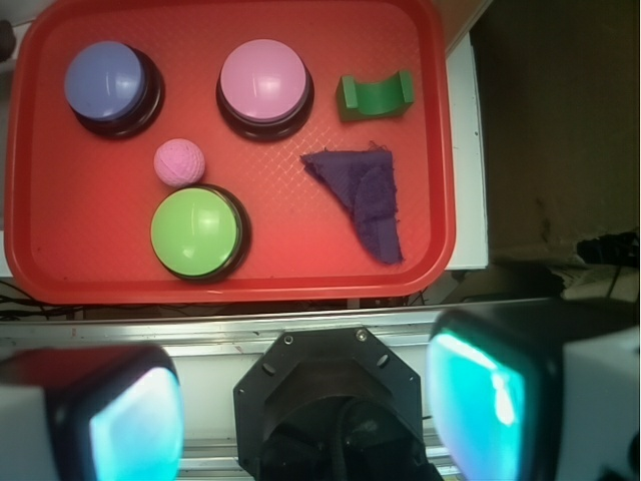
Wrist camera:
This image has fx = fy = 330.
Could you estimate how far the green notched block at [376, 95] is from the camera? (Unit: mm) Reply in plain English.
The green notched block at [376, 95] appears at a camera distance of 281 mm.

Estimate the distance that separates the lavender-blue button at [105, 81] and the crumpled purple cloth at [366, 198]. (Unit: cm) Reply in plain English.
In the real scene, the lavender-blue button at [105, 81] and the crumpled purple cloth at [366, 198] are separated by 23.4 cm, point to point.

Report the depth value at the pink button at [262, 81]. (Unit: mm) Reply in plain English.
Measured from the camera, the pink button at [262, 81] is 260 mm away.

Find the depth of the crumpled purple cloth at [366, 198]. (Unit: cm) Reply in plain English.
From where the picture was taken, the crumpled purple cloth at [366, 198] is about 27.5 cm away.

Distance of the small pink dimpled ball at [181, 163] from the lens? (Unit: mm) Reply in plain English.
In this image, the depth of the small pink dimpled ball at [181, 163] is roughly 256 mm.

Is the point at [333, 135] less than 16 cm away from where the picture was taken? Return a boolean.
false

